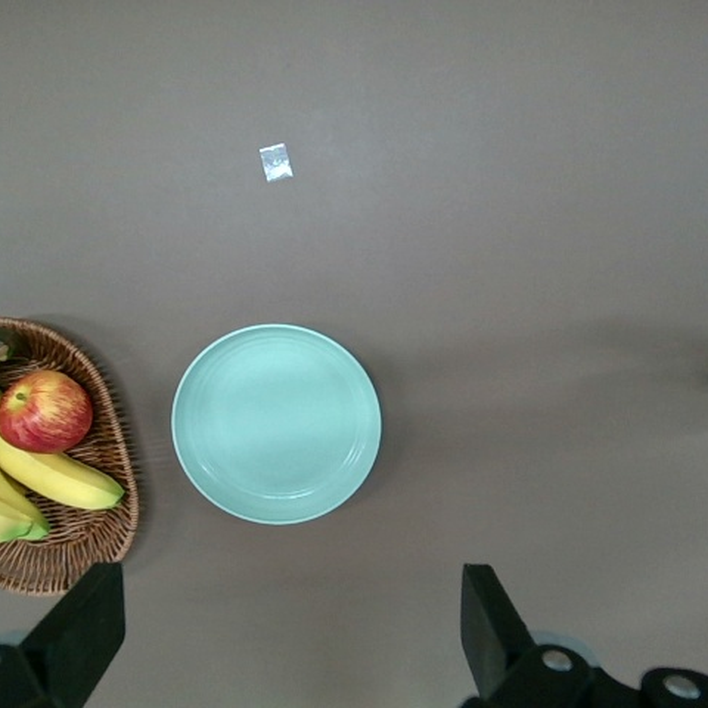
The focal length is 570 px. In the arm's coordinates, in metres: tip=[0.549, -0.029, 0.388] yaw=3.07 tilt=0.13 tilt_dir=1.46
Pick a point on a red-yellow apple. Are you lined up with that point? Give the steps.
Red-yellow apple: pixel (46, 409)
Where the gripper would land: (321, 341)
Offset right in the image ≈ -0.235 m
Offset up in the image ≈ -0.042 m
Image right, in the arm's axes = (cos(yaw), sin(yaw)) = (cos(3.07), sin(3.07)) = (-0.997, 0.072)
Image up, in the arm's axes = (-sin(yaw), cos(yaw)) = (-0.072, -0.997)
Move = offset right × image right + offset up × image up = -0.235 × (-0.997, 0.072) + (-0.042) × (-0.072, -0.997) = (0.237, 0.025) m
Goal = tip + move = (0.549, -0.029) + (0.237, 0.025) = (0.786, -0.004) m
Length of the move = √(0.237² + 0.025²) = 0.238 m
Lined up (within 0.02 m)? 0.238 ≥ 0.02, so no
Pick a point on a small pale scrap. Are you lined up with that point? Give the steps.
Small pale scrap: pixel (275, 158)
Where the gripper would land: (321, 341)
Offset right in the image ≈ -0.038 m
Offset up in the image ≈ 0.167 m
Image right, in the arm's axes = (cos(yaw), sin(yaw)) = (cos(3.07), sin(3.07)) = (-0.997, 0.072)
Image up, in the arm's axes = (-sin(yaw), cos(yaw)) = (-0.072, -0.997)
Move = offset right × image right + offset up × image up = -0.038 × (-0.997, 0.072) + 0.167 × (-0.072, -0.997) = (0.026, -0.169) m
Goal = tip + move = (0.549, -0.029) + (0.026, -0.169) = (0.575, -0.198) m
Length of the move = √(0.026² + (-0.169)²) = 0.171 m
Lined up (within 0.02 m)? 0.171 ≥ 0.02, so no
